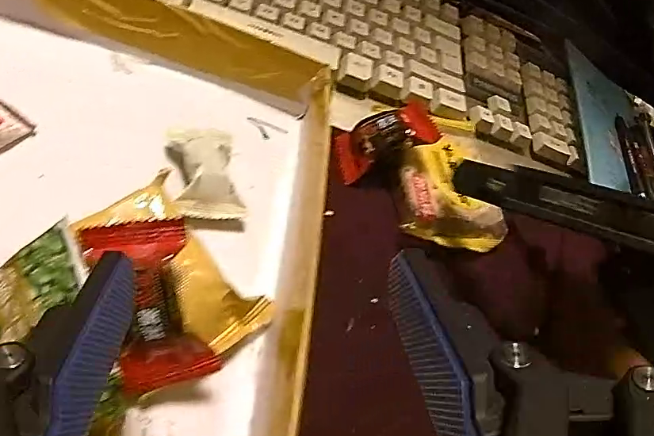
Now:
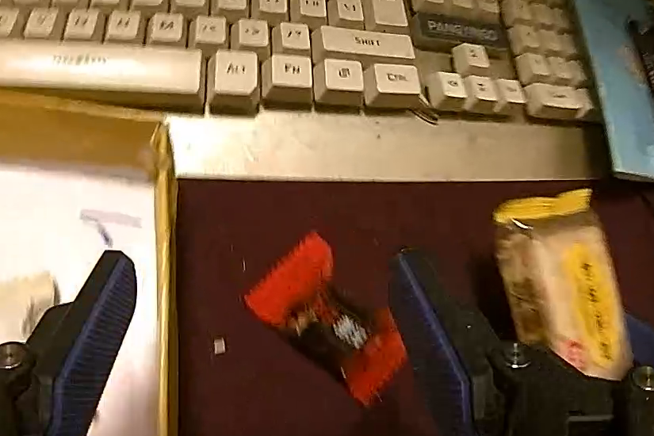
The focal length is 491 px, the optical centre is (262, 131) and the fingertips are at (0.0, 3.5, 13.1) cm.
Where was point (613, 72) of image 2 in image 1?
[599, 143]
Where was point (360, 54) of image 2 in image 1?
[432, 80]
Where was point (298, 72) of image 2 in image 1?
[395, 78]
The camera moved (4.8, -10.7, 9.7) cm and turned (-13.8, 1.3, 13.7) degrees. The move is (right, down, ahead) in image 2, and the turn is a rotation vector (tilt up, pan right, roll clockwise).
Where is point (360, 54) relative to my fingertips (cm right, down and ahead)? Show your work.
In image 1: (432, 80)
Lens distortion: small
With the camera's turn undone = (432, 80) rotated by (13.8, -1.3, -13.7) degrees = (398, -84)
Shift in y = -84 - 54 = -138 px
Pixels from centre = -84 - 131 = -215 px
Depth = (focal length * move down - pixels from centre * move ahead) / shift = (491 * (-10.7) - (-215) * 9.7) / (-138) = (-5253.7 - (-2085.5)) / (-138) = -3168.2 / (-138) = 23.0 cm
Right of the camera: about 4.7 cm
Down from the camera: about -3.7 cm
Offset = (right, down, depth) - fingertips = (4.7, -3.7, 23.0) - (0.0, 3.5, 13.1) = (4.7, -7.2, 9.9) cm
If I closed now, would that point be between the fingertips? no
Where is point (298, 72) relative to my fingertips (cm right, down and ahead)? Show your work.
In image 1: (395, 78)
Lens distortion: small
With the camera's turn undone = (395, 78) rotated by (13.8, -1.3, -13.7) degrees = (359, -77)
Shift in y = -77 - 72 = -149 px
Pixels from centre = -77 - 131 = -208 px
Depth = (focal length * move down - pixels from centre * move ahead) / shift = (491 * (-10.7) - (-208) * 9.7) / (-149) = (-5253.7 - (-2017.6)) / (-149) = -3236.1 / (-149) = 21.7 cm
Right of the camera = (x - centre x) * depth / focal length = (298 - 262) * 21.7 / 491 = 1.6 cm
Down from the camera = (y - centre y) * depth / focal length = (72 - 131) * 21.7 / 491 = -2.6 cm
Offset = (right, down, depth) - fingertips = (1.6, -2.6, 21.7) - (0.0, 3.5, 13.1) = (1.6, -6.1, 8.6) cm
If I closed now, would that point be between the fingertips? no
